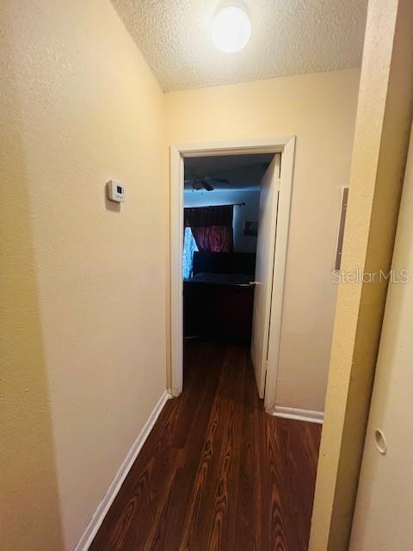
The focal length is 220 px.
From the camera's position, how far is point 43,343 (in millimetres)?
733

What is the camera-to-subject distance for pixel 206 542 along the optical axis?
0.99m

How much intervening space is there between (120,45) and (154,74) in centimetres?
38

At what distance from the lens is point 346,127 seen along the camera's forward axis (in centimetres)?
138

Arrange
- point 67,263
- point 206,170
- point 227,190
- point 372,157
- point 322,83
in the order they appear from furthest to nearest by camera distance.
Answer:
1. point 227,190
2. point 206,170
3. point 322,83
4. point 67,263
5. point 372,157

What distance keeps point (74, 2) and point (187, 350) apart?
2.75m

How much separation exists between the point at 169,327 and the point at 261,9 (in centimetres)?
194

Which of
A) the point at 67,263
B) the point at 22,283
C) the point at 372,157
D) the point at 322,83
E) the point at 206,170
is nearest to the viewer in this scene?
the point at 372,157

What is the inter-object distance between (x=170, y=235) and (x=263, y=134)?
0.96 meters

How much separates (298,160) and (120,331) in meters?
1.56

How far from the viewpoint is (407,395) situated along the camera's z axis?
495 millimetres

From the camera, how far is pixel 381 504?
0.57m

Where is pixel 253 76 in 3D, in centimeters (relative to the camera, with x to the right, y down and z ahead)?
(30, -129, 141)

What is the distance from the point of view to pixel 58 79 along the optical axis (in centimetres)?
74

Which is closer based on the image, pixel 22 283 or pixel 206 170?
pixel 22 283

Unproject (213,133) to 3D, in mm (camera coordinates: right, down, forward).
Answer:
(52, -1007, 1539)

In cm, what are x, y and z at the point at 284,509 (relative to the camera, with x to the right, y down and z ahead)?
(40, 121, 113)

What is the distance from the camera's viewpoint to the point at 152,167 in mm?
1466

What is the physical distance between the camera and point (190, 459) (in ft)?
4.50

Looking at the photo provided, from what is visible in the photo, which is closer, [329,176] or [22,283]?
[22,283]

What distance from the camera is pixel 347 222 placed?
0.66 m

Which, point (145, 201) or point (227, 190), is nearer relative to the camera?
point (145, 201)

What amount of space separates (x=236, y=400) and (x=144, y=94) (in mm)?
2332
